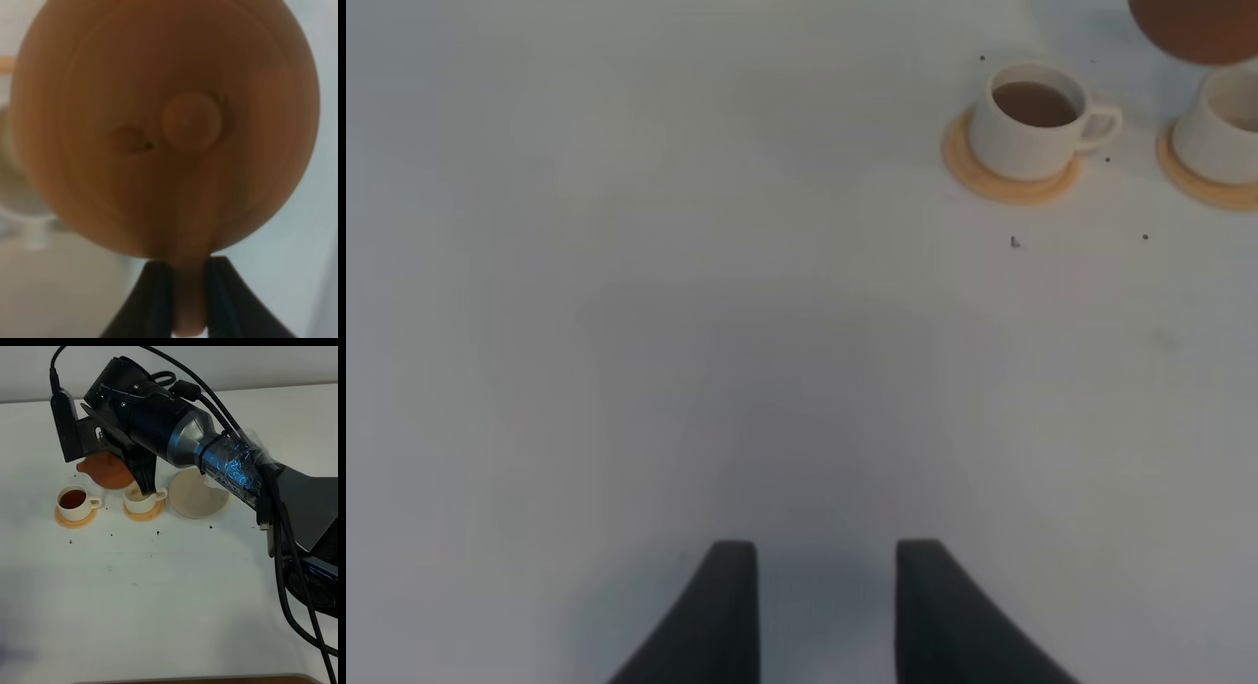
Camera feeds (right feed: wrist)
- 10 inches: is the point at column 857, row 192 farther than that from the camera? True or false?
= true
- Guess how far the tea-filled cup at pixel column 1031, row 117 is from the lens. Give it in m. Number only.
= 0.468
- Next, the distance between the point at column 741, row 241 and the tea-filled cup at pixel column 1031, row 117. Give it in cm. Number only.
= 17.1
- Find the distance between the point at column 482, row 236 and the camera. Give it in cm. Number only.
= 43.6
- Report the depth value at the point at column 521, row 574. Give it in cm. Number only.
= 35.0
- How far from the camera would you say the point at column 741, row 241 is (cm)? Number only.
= 44.1
